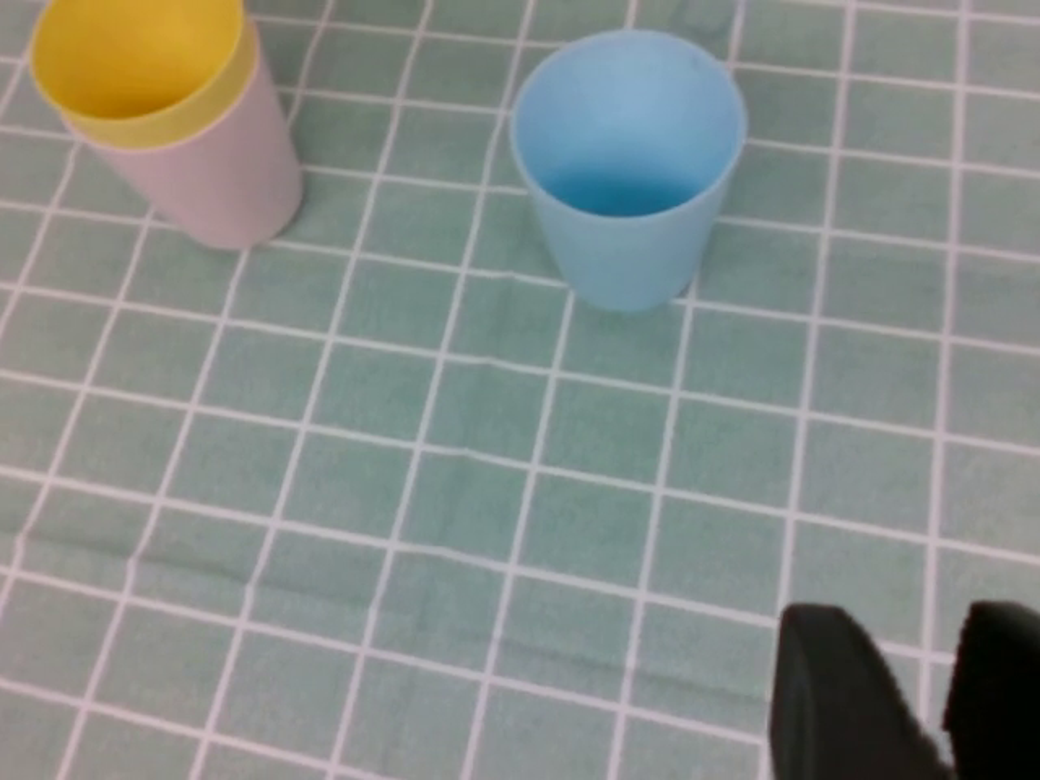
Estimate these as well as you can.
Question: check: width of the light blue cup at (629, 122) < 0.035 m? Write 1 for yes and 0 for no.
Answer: 0

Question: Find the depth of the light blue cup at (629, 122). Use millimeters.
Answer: It's about 373 mm away.

